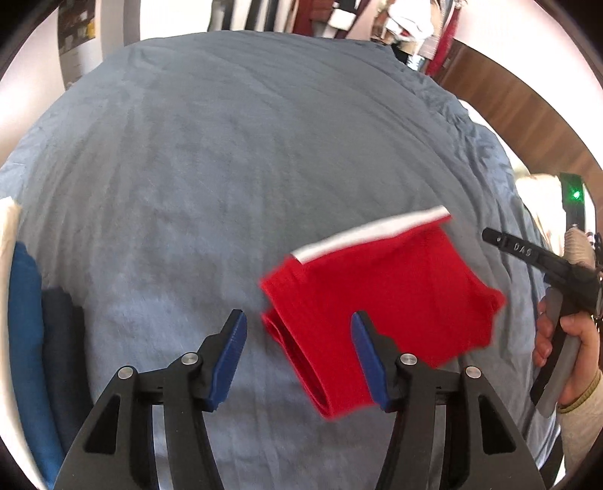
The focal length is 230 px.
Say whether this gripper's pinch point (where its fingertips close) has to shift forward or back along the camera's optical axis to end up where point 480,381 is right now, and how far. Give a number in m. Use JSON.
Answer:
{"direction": "back", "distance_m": 0.075}

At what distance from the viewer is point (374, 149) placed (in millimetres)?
351

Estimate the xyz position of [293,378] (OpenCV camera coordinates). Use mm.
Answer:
(-5, 100, 172)

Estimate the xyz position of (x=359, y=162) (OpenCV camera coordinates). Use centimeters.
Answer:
(9.0, -14.1, 32.0)

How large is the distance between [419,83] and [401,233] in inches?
36.03

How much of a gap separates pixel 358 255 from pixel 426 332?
0.112 metres

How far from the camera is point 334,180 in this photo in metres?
0.286

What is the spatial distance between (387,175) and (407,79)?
78.8 centimetres

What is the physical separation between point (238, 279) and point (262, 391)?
0.098m

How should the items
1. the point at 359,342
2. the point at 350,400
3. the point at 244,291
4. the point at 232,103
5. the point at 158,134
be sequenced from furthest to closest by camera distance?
the point at 232,103 → the point at 158,134 → the point at 244,291 → the point at 350,400 → the point at 359,342

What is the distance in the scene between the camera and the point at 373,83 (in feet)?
1.839

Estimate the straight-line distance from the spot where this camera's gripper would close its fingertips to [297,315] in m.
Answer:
0.036

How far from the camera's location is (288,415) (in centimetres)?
15.6

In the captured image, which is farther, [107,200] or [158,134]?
[158,134]

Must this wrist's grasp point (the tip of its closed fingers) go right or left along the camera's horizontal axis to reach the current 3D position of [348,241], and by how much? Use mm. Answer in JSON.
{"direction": "right", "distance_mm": 45}

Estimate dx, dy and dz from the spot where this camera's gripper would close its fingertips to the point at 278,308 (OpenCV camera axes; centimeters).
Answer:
(-1.5, 0.3, 3.5)

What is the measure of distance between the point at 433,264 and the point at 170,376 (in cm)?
28.2

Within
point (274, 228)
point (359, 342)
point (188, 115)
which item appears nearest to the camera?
point (359, 342)

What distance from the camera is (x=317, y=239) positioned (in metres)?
0.238

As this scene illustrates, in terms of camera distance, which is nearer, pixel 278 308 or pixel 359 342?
pixel 359 342

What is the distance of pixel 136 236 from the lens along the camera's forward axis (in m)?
0.190

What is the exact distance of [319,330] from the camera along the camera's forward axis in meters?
0.163

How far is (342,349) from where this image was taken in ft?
0.523

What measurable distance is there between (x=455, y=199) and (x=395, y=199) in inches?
6.72

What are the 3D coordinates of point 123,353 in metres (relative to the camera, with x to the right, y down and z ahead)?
(-0.149, 0.082, 0.142)

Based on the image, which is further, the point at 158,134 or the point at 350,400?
the point at 158,134

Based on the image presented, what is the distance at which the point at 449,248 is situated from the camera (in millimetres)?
279
